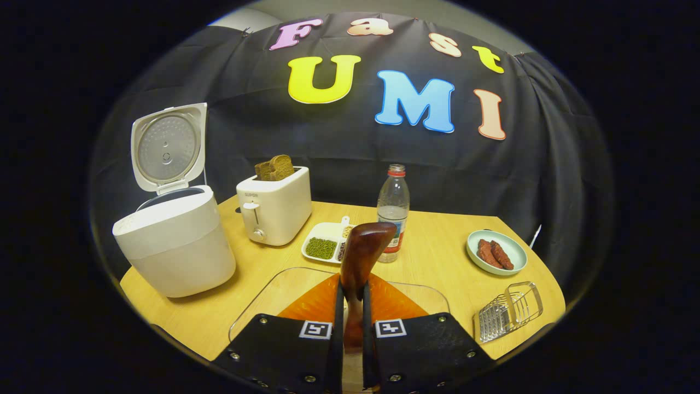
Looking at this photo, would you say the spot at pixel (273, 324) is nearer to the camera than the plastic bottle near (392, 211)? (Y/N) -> Y
